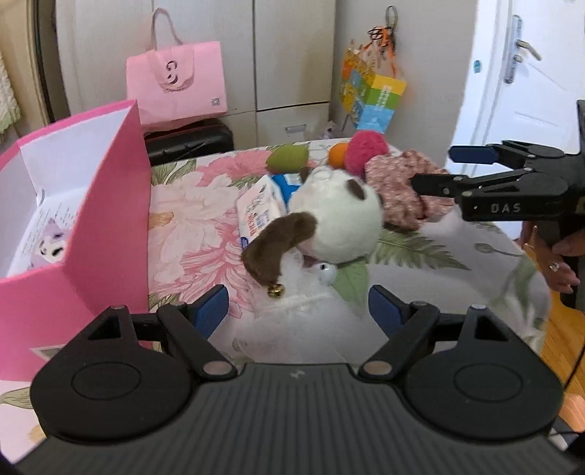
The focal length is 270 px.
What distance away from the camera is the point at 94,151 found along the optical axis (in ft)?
0.91

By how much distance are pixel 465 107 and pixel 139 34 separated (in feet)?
3.23

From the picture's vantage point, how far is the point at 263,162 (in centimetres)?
36.1

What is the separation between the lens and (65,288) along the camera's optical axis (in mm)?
81

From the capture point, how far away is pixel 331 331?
0.18m

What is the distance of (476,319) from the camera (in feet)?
0.24

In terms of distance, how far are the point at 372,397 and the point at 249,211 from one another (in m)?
0.20

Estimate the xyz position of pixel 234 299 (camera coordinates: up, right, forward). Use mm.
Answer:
(-55, -46, 198)

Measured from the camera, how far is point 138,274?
18.2 cm

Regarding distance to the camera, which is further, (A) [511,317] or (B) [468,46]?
(B) [468,46]

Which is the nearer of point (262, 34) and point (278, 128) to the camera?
point (262, 34)

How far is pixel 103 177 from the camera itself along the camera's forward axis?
14.0 centimetres

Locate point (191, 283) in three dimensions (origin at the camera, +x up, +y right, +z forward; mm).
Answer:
(-47, -83, 206)

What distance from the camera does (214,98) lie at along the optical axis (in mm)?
744

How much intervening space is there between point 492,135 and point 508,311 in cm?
68.3

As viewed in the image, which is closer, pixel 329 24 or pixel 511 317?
pixel 511 317

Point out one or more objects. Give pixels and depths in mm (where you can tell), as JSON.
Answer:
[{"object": "pink box", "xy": [106, 219], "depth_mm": 138}, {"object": "purple plush", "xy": [52, 248]}, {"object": "orange ball", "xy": [336, 156], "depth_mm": 326}, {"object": "white plush dog", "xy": [336, 223], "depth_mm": 182}]

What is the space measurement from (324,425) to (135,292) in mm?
171
